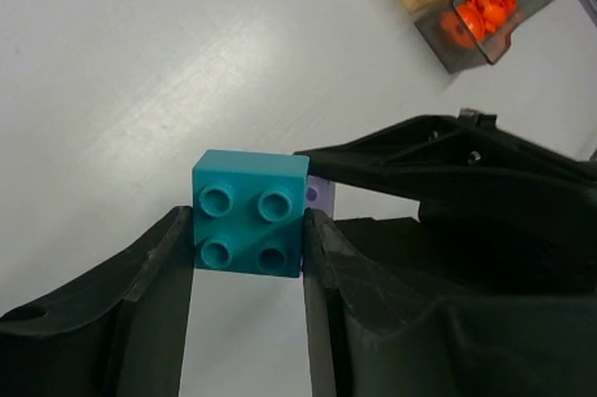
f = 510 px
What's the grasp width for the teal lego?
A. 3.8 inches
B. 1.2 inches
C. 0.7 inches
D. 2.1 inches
B
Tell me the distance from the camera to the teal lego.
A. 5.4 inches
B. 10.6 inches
A
